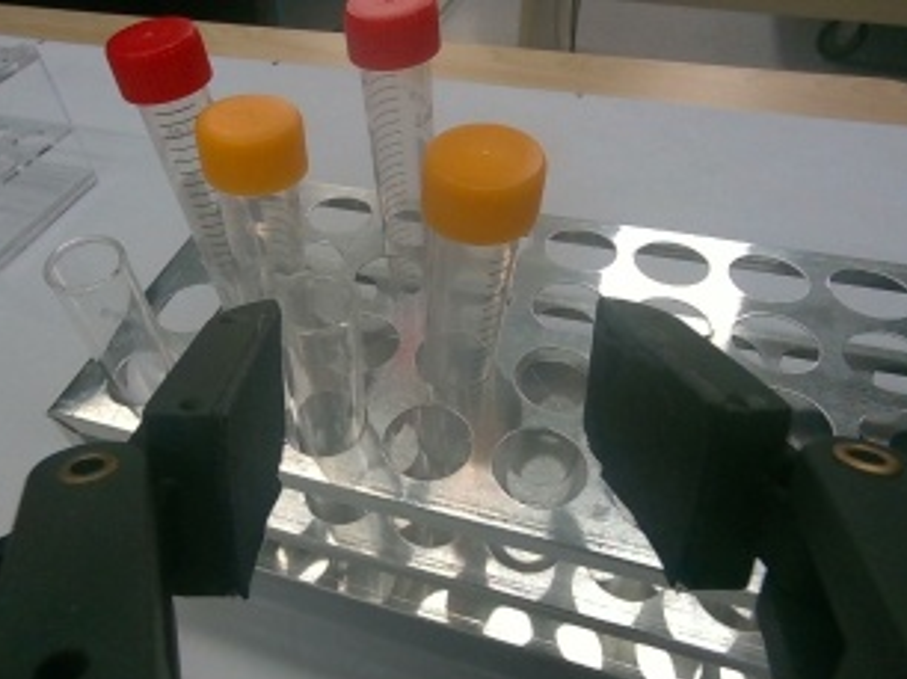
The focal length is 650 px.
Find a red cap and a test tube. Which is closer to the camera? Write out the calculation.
Red cap: pixel (158, 54), depth ≈ 13.4 cm
Test tube: pixel (484, 167), depth ≈ 10.5 cm
Depths: 10.5 < 13.4
Answer: test tube
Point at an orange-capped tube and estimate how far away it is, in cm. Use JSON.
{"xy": [250, 128], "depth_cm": 11.8}
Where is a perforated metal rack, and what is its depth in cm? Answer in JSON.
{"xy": [457, 526], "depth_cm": 12.5}
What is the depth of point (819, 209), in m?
0.295
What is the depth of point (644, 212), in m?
0.302
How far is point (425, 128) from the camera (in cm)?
15.8
